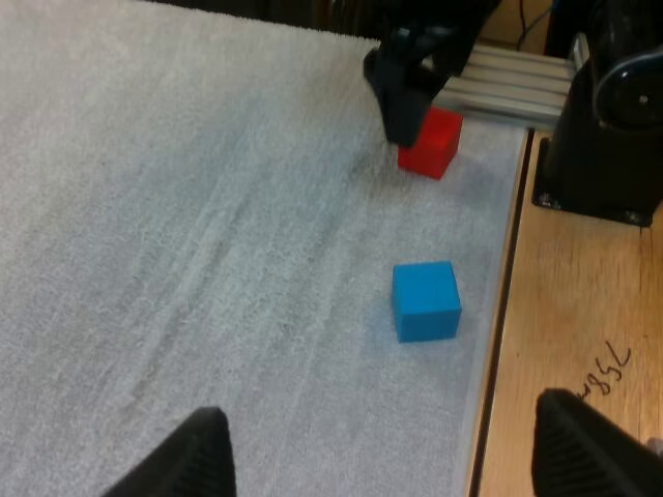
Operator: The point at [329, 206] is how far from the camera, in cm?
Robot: 52.5 centimeters
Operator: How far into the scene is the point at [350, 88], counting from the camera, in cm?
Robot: 60.3 centimeters
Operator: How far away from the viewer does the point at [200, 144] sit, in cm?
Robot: 56.5 centimeters
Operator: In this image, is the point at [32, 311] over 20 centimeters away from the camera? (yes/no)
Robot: yes
